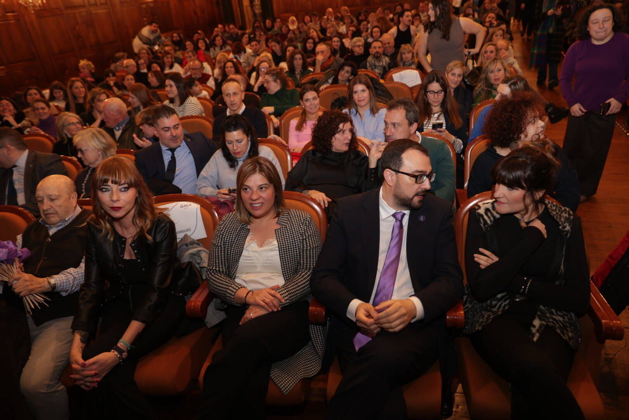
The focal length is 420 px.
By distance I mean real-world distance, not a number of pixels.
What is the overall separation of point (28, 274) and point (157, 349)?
2.56 feet

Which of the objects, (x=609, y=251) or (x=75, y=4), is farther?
(x=75, y=4)

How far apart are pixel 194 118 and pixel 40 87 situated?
24.2 ft

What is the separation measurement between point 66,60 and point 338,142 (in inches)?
397

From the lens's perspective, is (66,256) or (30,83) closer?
(66,256)

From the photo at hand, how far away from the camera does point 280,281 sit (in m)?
2.14

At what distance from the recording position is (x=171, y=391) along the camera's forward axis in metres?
1.87

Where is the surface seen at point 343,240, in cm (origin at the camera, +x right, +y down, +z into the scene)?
(14, 15, 202)

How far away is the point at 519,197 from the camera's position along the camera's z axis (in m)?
1.83

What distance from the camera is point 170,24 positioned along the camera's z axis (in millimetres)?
14000

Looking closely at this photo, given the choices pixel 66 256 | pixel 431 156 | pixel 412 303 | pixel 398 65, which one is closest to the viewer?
pixel 412 303

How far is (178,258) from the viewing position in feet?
7.40

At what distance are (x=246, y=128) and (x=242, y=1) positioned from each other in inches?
601

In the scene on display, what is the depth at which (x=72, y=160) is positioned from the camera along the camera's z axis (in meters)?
3.47

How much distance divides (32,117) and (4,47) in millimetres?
4248

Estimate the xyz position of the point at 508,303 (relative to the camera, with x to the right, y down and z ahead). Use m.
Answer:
(0.86, 0.41, 1.85)

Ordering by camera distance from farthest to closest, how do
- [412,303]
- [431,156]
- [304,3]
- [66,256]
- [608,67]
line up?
[304,3], [608,67], [431,156], [66,256], [412,303]

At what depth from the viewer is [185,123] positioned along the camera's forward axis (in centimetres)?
409

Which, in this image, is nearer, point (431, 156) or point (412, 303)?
point (412, 303)

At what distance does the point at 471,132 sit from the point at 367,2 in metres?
15.3

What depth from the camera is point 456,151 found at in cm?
350

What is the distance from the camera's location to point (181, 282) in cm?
221

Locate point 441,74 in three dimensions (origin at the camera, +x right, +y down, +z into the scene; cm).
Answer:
(112, -120, 370)
